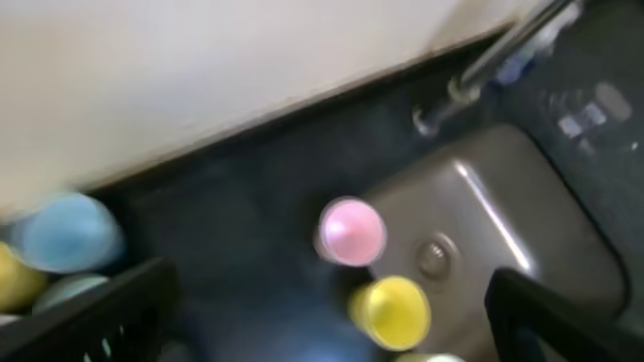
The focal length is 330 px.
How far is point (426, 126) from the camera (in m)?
0.567
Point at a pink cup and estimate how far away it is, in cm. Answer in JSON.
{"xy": [351, 231], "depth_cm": 40.5}
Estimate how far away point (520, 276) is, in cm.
8.0
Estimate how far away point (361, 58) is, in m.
0.453
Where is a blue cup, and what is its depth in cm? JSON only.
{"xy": [68, 233], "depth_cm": 30.1}
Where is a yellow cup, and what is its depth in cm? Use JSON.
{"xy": [391, 309], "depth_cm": 39.0}
